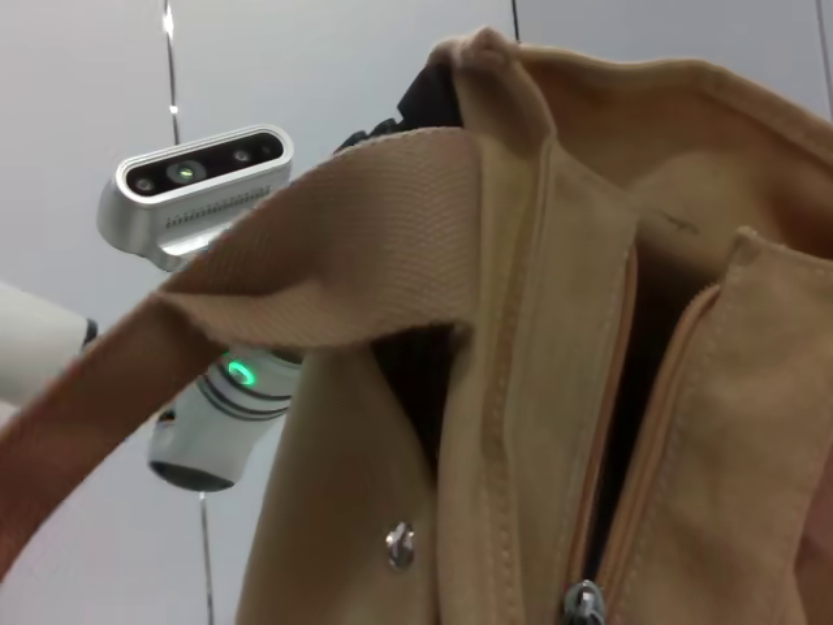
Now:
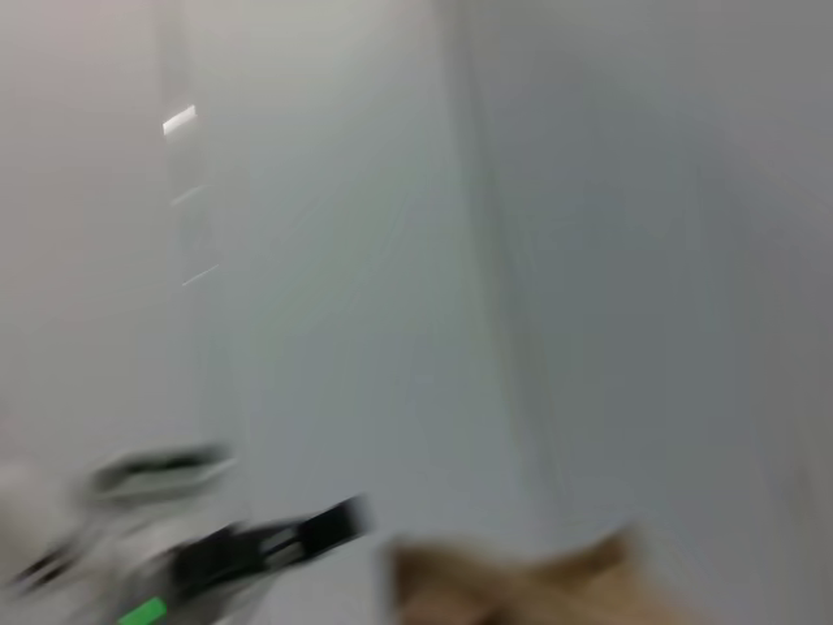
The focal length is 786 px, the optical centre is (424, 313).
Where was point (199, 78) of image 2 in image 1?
out of view
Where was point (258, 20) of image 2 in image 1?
out of view
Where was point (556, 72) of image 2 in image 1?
out of view
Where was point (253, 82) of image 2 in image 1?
out of view
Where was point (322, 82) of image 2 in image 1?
out of view
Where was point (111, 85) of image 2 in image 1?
out of view
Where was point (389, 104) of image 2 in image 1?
out of view
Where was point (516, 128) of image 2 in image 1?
out of view
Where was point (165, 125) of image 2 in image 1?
out of view
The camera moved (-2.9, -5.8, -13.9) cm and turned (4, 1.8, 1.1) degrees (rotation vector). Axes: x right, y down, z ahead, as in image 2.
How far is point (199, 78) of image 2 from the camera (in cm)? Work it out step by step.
Same point in image 1: out of view, so can't triangulate
Estimated depth ≈ 97.0 cm
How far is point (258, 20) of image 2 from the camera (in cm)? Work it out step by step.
Same point in image 1: out of view, so can't triangulate
Estimated depth ≈ 99.1 cm
